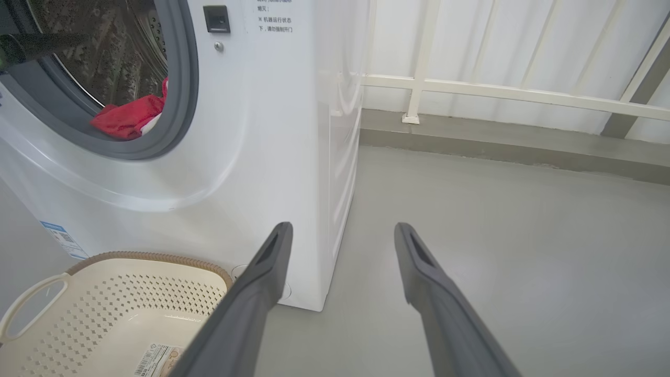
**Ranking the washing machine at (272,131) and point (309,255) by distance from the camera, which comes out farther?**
It's point (309,255).

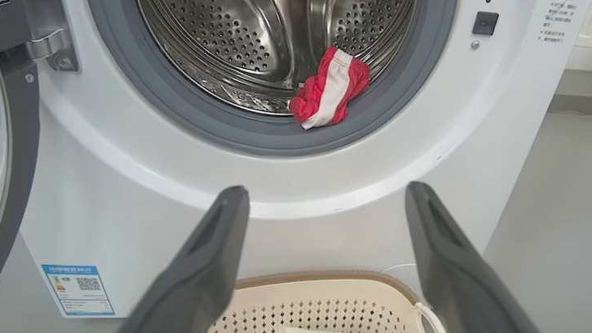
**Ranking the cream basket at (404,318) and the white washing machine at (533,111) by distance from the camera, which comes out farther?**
It's the cream basket.

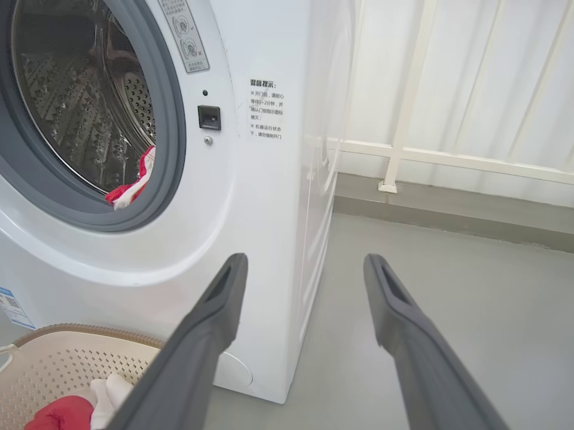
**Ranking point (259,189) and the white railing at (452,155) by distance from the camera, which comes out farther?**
It's the white railing at (452,155).

